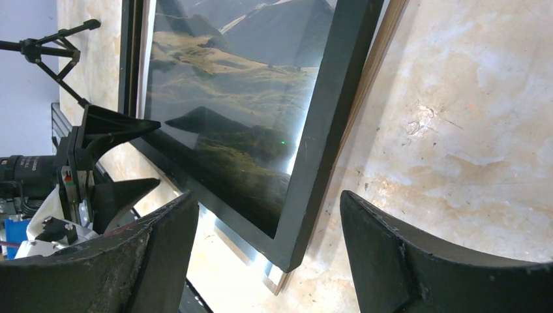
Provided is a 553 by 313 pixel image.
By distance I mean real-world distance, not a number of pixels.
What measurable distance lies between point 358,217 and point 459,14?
0.420 ft

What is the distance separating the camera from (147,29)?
14.29 inches

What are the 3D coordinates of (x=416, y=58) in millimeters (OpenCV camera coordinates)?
(85, -61, 170)

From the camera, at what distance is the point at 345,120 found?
0.194 m

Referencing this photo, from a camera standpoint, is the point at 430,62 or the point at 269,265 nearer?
the point at 430,62

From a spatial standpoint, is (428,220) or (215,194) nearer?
(428,220)

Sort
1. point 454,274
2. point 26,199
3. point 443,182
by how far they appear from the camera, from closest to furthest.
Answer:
point 454,274, point 443,182, point 26,199

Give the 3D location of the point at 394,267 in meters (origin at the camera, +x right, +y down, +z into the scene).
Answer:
(0.034, 0.032, 0.082)

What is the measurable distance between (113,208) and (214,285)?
150 millimetres

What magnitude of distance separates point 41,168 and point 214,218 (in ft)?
0.594

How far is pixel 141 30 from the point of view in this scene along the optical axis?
37.3 cm

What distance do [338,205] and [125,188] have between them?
261mm

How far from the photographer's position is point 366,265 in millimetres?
108

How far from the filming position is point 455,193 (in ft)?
0.543

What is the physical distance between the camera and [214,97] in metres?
0.296

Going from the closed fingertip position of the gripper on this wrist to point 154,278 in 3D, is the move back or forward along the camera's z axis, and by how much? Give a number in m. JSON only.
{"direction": "back", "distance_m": 0.056}

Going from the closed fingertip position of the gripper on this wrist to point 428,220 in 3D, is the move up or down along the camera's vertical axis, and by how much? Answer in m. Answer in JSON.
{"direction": "down", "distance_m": 0.019}

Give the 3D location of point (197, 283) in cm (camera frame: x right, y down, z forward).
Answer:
(-10.6, 16.8, 37.5)

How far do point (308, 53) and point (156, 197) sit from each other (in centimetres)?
31.7

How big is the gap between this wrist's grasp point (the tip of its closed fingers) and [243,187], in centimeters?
13.9

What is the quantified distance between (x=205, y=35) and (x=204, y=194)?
168mm

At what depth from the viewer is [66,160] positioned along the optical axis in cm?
27.1

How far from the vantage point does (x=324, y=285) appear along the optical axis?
237 mm

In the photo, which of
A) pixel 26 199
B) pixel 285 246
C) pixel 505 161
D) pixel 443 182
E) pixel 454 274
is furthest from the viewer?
pixel 26 199

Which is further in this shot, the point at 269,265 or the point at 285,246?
the point at 269,265

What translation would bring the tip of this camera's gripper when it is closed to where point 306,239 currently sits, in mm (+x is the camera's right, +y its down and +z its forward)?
(28, 46, 81)

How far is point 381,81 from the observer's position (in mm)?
185
